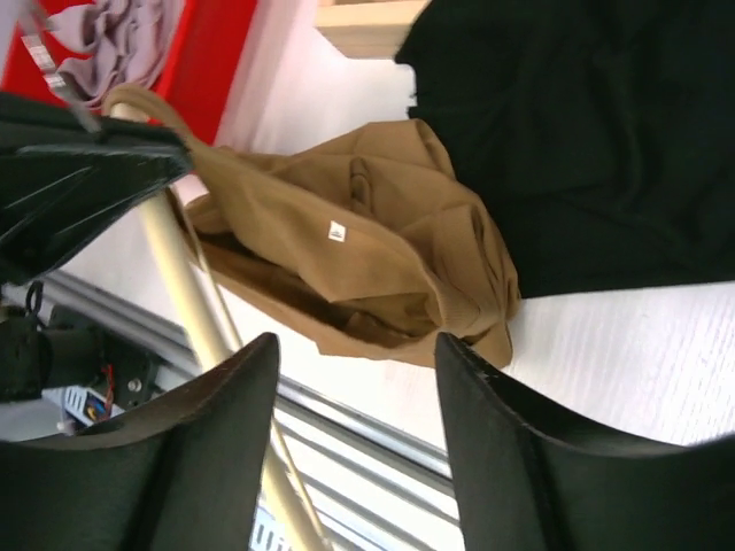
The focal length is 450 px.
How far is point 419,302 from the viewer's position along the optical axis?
31.9cm

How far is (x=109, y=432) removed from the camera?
0.229ft

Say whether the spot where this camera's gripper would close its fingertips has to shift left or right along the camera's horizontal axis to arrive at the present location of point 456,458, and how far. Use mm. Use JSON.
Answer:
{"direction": "right", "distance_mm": 27}

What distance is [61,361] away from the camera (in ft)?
1.479

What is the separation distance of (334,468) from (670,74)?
34.9cm

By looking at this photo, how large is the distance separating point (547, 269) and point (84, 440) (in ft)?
0.922

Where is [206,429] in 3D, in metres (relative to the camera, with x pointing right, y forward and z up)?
(-0.028, 0.078, -0.026)

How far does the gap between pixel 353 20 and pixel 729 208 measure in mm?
267

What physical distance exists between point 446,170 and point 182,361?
32.3 cm

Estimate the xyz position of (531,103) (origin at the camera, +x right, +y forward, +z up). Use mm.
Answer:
(100, 273, 107)

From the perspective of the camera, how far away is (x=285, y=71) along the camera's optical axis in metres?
0.417

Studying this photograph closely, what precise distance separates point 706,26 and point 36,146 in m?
0.302

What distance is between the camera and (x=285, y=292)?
33.7cm

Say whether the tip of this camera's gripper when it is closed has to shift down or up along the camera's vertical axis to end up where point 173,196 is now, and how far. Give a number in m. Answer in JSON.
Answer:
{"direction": "up", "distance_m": 0.059}

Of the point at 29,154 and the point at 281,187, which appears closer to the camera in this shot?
the point at 29,154

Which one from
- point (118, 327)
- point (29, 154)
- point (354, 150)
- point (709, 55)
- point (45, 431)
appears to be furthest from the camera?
point (45, 431)

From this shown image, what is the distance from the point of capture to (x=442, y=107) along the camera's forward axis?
0.332m

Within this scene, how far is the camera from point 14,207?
16.7 cm

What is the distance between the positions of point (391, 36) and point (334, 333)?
0.220 meters

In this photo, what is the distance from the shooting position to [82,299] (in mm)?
545

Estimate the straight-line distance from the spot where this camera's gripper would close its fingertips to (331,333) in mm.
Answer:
167

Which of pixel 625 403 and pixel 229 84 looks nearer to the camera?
pixel 625 403

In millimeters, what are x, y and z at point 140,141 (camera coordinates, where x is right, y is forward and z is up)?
(-91, 179, 55)

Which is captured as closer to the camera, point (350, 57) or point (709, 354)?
point (709, 354)

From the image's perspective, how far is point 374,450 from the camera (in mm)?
352

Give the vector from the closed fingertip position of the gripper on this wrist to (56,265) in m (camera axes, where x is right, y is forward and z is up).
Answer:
(-0.127, 0.039, 0.026)

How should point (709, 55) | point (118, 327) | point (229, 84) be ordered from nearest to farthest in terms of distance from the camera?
point (709, 55) < point (229, 84) < point (118, 327)
